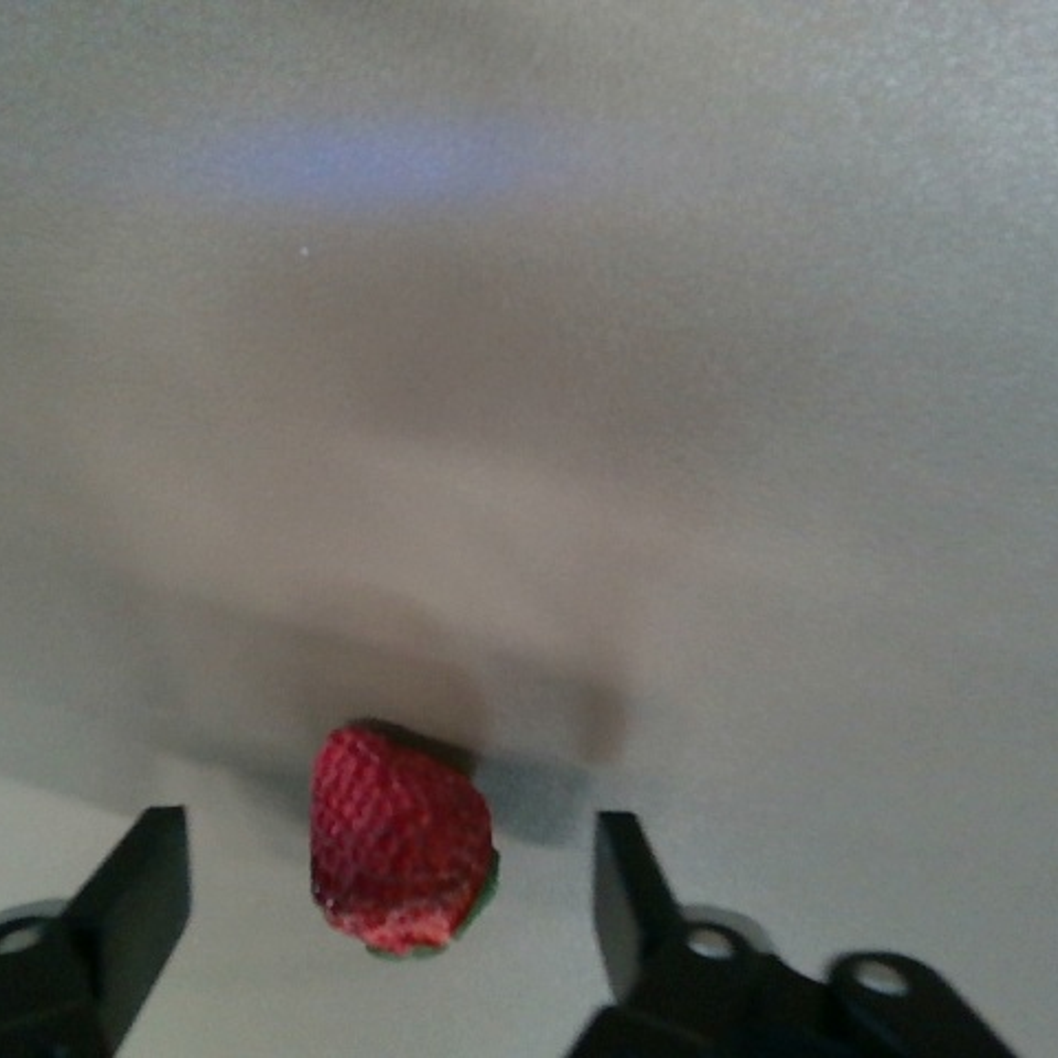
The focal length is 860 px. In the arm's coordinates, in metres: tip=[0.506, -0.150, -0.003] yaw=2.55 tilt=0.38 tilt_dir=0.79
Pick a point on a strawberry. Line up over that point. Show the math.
Strawberry: at (402, 836)
Going straight down, the gripper lands at: (399, 842)
Gap right in the picture ≈ 0.003 m
Gap up in the picture ≈ 0.020 m
Picture right, in the arm's axes = (cos(yaw), sin(yaw)) = (cos(2.55), sin(2.55)) = (-0.830, 0.558)
Picture up, in the arm's axes = (-sin(yaw), cos(yaw)) = (-0.558, -0.830)
Move = gap right × picture right + gap up × picture up = 0.003 × (-0.830, 0.558) + 0.020 × (-0.558, -0.830) = (-0.014, -0.015) m
Goal = tip + move = (0.506, -0.150) + (-0.014, -0.015) = (0.492, -0.165) m
Length of the move = √((-0.014)² + (-0.015)²) = 0.021 m
Lined up to begin with (within 0.02 m)? 0.021 ≥ 0.02, so no
